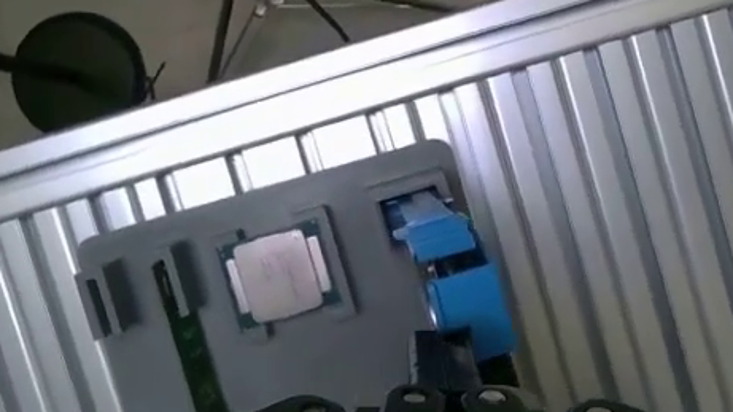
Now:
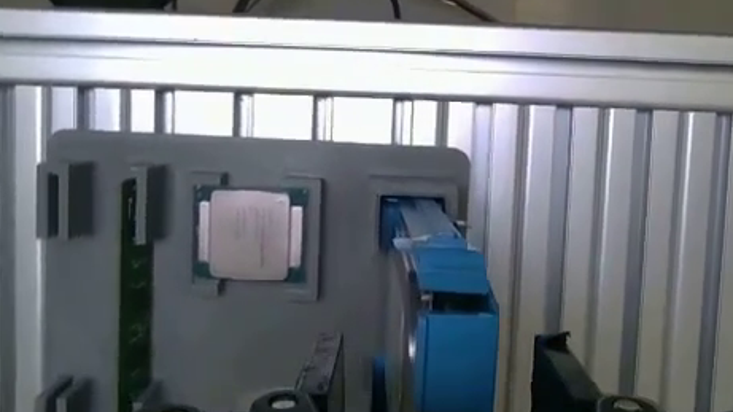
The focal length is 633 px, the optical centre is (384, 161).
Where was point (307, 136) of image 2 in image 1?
[301, 172]
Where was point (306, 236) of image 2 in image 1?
[327, 260]
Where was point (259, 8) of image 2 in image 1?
[230, 70]
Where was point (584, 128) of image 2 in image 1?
[542, 82]
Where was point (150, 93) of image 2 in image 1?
[151, 181]
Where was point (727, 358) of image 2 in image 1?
out of view
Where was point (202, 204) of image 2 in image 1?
[228, 263]
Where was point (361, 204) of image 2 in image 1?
[366, 215]
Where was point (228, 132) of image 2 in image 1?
[230, 192]
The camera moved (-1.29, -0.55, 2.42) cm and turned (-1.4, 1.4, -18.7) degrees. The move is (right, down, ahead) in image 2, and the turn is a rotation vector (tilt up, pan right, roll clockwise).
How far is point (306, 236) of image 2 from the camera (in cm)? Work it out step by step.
Same point in image 1: (327, 260)
Lens distortion: small
Without the rotation = (327, 260) rotated by (1.4, -1.4, 18.7) degrees = (286, 219)
Shift in x = 286 - 306 = -20 px
Pixels from centre = 286 - 384 = -98 px
Depth = (focal length × move right - pixels from centre × move ahead) / shift = (633 × (-1.29) - (-98) × 2.42) / (-20) = (-816.57 - (-237.16)) / (-20) = -579.41 / (-20) = 29.0 cm
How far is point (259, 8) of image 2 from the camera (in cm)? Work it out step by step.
Same point in image 1: (230, 70)
Lens distortion: small
Without the rotation = (230, 70) rotated by (1.4, -1.4, 18.7) degrees = (253, 6)
Shift in x = 253 - 259 = -6 px, too small to triangulate
Estimated depth ≈ 107.3 cm
